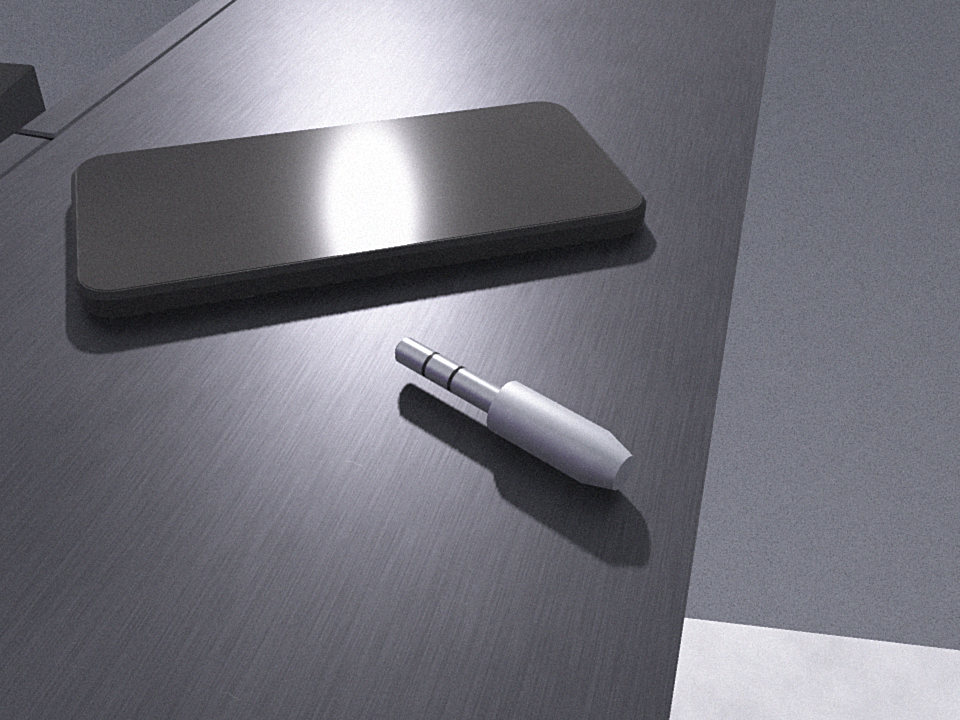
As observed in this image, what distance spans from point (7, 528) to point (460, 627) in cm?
9.0

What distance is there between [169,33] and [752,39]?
22.5 centimetres

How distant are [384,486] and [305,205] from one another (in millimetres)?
100

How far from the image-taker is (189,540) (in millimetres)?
192

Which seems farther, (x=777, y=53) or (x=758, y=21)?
(x=777, y=53)

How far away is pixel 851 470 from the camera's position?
214.1 cm

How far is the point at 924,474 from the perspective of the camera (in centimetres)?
213.7

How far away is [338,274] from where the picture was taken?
255 mm

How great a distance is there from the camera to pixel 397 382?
0.751 ft

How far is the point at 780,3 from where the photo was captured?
428.0 centimetres

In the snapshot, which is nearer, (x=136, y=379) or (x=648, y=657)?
(x=648, y=657)

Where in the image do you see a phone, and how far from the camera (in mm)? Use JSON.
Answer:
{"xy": [338, 205], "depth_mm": 272}

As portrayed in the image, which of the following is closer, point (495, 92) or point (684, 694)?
point (495, 92)

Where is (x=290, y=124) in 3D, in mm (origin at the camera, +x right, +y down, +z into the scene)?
(-62, -77, 326)

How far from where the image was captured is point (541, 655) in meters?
0.17

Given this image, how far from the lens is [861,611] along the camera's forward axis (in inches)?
73.23

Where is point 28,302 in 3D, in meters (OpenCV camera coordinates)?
(-0.112, -0.014, 0.249)
